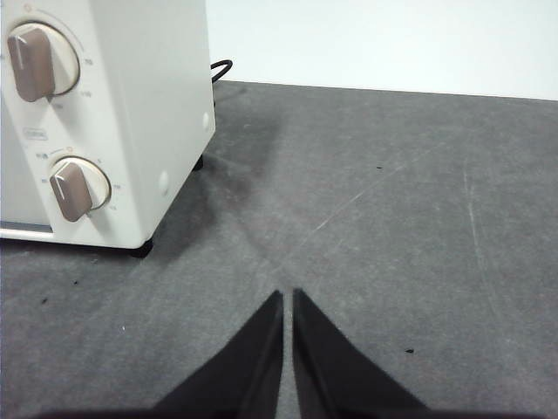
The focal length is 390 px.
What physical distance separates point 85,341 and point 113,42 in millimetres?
175

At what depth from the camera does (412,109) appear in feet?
1.97

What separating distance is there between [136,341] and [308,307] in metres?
0.18

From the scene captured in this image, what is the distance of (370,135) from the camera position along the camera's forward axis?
516 millimetres

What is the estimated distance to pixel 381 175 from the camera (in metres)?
0.43

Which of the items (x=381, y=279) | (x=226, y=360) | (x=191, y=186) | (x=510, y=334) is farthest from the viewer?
(x=191, y=186)

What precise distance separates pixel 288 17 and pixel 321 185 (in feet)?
1.16

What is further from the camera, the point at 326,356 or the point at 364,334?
the point at 364,334

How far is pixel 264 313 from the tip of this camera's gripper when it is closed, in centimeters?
2.1

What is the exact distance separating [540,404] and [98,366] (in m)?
0.25

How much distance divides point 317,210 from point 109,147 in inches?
7.67

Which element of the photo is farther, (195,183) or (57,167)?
(195,183)

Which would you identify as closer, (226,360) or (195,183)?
(226,360)

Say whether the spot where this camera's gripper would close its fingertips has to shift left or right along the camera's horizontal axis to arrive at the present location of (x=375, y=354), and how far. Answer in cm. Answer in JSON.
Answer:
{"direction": "right", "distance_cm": 5.4}

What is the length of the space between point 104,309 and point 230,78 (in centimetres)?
52.0

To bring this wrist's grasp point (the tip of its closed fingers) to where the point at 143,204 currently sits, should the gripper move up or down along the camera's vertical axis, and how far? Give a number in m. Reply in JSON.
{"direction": "up", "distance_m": 0.032}

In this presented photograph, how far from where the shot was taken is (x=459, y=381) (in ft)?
0.75

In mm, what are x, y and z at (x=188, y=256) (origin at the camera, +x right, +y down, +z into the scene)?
(-76, 37, 308)

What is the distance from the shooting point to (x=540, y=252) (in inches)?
12.87

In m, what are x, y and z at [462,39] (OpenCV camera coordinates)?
(0.278, -0.266, 0.624)

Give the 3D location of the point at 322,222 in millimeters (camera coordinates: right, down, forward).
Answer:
(32, 12, 353)

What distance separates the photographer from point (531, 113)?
1.993 ft

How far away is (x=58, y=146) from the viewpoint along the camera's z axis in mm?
231

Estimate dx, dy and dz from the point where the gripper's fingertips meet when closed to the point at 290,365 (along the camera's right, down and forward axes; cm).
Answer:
(0.2, 6.3, 10.9)

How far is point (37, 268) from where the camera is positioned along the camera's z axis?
0.29 metres

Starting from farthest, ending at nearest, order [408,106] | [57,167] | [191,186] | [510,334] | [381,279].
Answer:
[408,106]
[191,186]
[381,279]
[510,334]
[57,167]

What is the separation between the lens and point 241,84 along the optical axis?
0.68 metres
